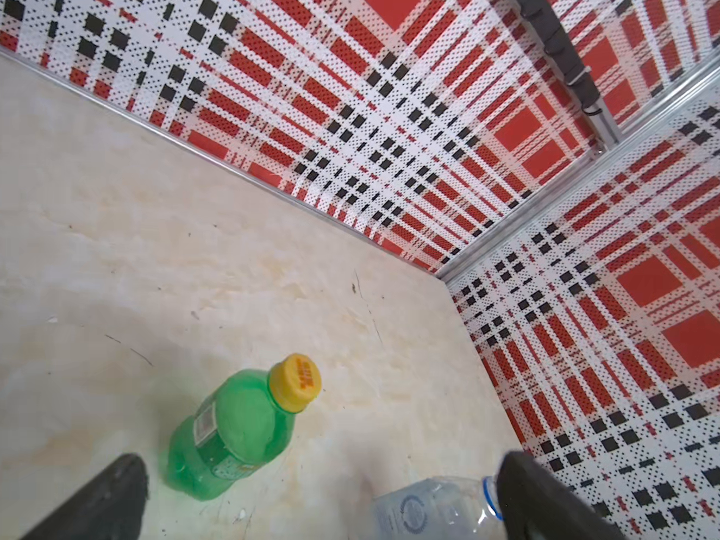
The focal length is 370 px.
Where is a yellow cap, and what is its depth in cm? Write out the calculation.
Pixel: (296, 382)
Edge pixels: (273, 398), (317, 368)
Apparent size = √((317 - 273)² + (398 - 368)²) = 53 px
True size ≈ 3.2 cm
Depth = focal length × true size / apparent size = 370 × 3.2 / 53 = 22.3 cm
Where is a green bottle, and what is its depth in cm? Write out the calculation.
Pixel: (234, 439)
Edge pixels: (213, 393), (274, 458)
Apparent size = √((274 - 213)² + (458 - 393)²) = 89 px
True size ≈ 5.7 cm
Depth = focal length × true size / apparent size = 370 × 5.7 / 89 = 23.7 cm
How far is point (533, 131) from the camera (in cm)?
71.3
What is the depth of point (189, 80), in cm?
55.3
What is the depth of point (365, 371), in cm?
52.9
